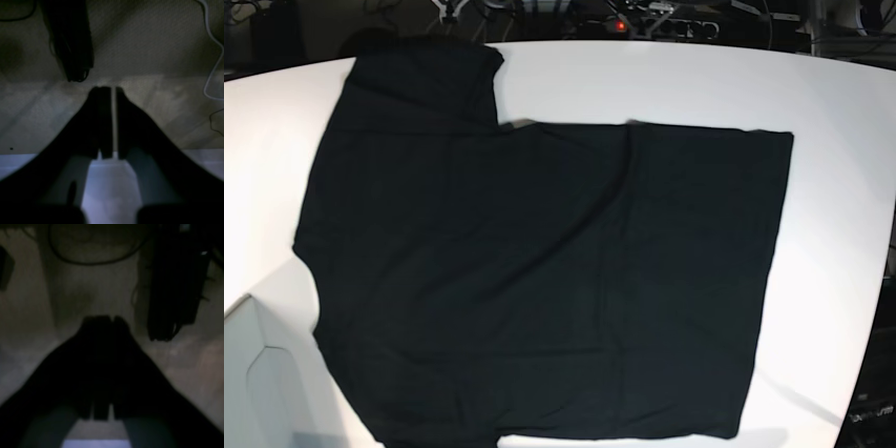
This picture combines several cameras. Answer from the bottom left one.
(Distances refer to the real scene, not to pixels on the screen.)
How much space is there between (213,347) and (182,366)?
0.122 metres

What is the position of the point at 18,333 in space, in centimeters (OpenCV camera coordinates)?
(-29.0, -0.6, 74.1)

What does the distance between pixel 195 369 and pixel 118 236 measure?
528 mm

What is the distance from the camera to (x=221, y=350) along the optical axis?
0.809m

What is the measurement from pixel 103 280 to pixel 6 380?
534 mm

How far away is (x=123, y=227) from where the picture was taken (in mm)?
556

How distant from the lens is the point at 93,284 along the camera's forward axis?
63.6 centimetres

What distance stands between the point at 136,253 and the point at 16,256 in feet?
0.959

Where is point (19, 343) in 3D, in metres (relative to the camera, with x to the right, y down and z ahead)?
(-0.297, 0.024, 0.763)

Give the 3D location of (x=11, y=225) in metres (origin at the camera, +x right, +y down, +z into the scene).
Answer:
(-0.230, -0.252, 0.556)

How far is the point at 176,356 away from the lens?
0.826 metres

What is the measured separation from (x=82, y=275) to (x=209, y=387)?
0.628 metres

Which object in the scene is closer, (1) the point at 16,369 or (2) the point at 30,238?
(2) the point at 30,238

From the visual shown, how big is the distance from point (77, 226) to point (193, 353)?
531 millimetres

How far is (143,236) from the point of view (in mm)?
566

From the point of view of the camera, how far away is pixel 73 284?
2.094 ft

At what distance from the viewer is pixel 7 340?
29.82 inches

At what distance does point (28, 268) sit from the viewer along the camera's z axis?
2.016 ft

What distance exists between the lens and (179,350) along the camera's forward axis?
31.85 inches

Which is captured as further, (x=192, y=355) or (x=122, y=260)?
(x=192, y=355)
